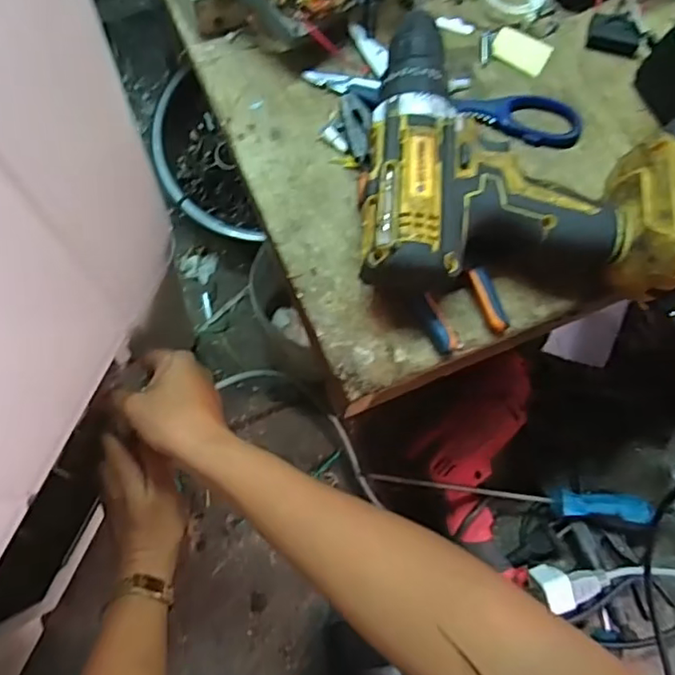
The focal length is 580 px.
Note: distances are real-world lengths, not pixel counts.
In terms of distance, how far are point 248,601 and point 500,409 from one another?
13.05 inches

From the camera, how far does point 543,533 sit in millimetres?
653

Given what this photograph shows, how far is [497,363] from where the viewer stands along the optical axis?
25.53 inches

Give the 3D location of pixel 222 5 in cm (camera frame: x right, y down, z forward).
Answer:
(-8.7, -25.0, 40.8)

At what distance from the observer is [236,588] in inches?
24.97

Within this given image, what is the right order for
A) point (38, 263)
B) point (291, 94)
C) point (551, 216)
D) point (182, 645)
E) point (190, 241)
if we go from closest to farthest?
point (38, 263) → point (551, 216) → point (291, 94) → point (182, 645) → point (190, 241)

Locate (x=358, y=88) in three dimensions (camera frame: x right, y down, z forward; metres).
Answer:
(0.013, -0.182, 0.409)

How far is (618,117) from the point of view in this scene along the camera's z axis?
0.44 meters

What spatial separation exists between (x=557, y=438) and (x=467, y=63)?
44.0 cm

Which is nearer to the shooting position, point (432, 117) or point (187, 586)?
point (432, 117)

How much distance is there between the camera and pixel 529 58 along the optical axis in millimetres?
444

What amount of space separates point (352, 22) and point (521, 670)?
1.415 ft

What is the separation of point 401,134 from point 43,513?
0.51m

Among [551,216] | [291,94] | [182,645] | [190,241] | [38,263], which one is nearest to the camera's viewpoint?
[38,263]

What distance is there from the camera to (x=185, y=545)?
64.3cm

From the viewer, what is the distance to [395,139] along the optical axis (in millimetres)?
341

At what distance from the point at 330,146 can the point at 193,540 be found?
17.81 inches

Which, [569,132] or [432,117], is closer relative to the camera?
[432,117]

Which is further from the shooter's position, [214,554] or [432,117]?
[214,554]

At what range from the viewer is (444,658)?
32.8cm

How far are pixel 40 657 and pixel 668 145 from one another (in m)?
0.69

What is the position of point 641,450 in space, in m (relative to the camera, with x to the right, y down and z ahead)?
(0.336, 0.120, 0.705)

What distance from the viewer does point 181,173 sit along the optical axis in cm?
66.7
